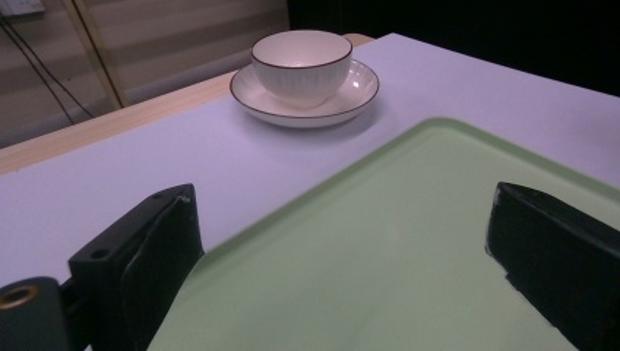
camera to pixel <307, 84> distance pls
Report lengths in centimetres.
33.0 cm.

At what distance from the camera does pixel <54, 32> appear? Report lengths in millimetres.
1114 mm.

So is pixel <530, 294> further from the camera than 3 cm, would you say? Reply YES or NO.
YES.

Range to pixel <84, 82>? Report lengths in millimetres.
1251 mm.

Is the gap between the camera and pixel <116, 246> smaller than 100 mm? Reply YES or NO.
YES.

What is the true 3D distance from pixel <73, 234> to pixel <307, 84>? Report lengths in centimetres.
24.9 cm.

